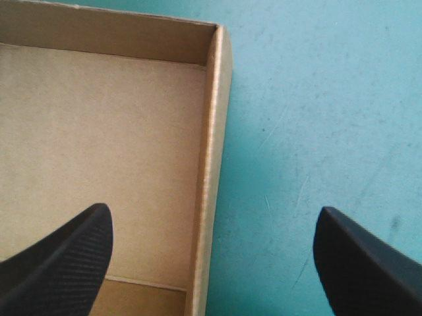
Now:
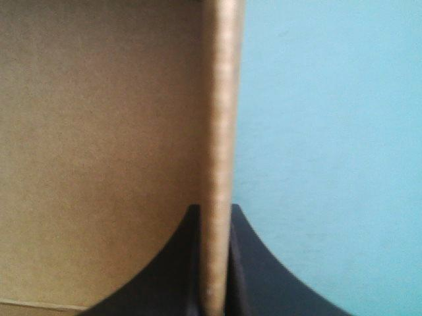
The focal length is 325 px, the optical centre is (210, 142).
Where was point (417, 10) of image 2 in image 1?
out of view
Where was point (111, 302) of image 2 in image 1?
on the gripper
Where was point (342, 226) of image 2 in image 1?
out of view
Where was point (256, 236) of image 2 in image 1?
on the gripper
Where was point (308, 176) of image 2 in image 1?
out of view
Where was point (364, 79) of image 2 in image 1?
out of view
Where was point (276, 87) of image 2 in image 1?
out of view
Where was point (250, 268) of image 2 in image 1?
on the gripper
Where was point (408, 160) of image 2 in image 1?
out of view
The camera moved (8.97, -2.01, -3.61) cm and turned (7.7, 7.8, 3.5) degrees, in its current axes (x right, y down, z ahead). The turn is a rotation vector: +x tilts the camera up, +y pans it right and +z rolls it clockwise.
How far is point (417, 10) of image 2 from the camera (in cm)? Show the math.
Match in image 1: out of view, so can't triangulate
Depth: about 31.3 cm
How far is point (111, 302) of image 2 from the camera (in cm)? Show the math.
Match in image 1: it moves with the camera, so can't triangulate
Depth: about 6.3 cm
